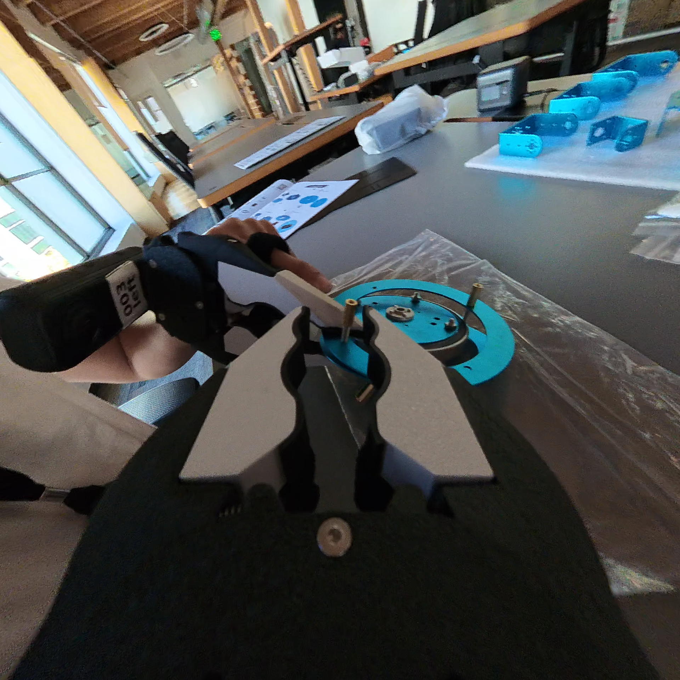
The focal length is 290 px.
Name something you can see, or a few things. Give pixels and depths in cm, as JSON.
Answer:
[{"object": "standoff", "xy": [347, 316], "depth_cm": 15.9}, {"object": "white sheet", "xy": [574, 165], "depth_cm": 31.8}, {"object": "blue disc assembly", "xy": [423, 330], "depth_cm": 18.3}]

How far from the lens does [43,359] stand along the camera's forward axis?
0.140 m

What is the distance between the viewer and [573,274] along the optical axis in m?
0.223

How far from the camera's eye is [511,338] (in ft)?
0.566

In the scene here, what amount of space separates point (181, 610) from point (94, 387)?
248.8 centimetres

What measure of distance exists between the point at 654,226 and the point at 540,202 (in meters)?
0.102

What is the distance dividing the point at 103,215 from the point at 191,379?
4719 mm

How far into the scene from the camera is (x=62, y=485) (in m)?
0.222

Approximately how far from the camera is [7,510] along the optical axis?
188mm

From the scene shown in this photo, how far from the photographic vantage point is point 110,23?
15.597 feet

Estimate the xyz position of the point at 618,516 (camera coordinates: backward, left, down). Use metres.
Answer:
(-0.127, -0.123, 0.078)

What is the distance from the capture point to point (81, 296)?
153 mm

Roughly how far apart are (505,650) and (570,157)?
18.10 inches

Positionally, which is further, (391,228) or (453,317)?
(391,228)

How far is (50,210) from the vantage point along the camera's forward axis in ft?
9.909

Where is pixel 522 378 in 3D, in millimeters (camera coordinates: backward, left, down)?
(-183, -118, 24)

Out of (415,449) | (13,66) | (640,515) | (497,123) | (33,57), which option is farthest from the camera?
(33,57)

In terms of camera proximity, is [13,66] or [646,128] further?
[13,66]
